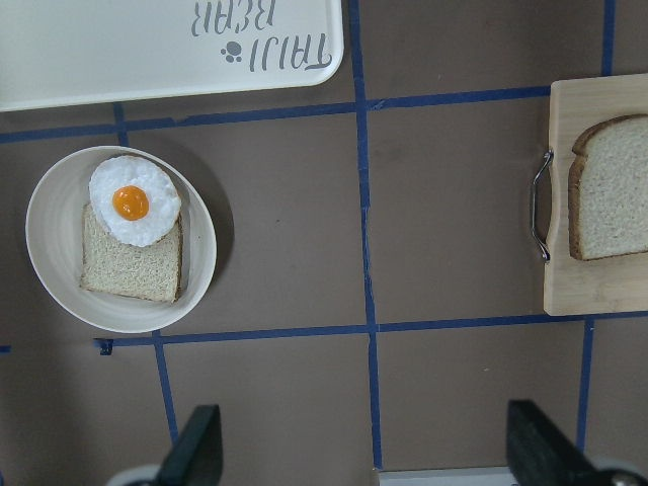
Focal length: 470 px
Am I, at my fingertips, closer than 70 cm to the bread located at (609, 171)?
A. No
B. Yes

B

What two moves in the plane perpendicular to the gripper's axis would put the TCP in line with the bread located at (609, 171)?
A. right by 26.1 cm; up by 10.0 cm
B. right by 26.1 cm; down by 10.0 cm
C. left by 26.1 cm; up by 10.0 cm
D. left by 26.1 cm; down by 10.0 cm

A

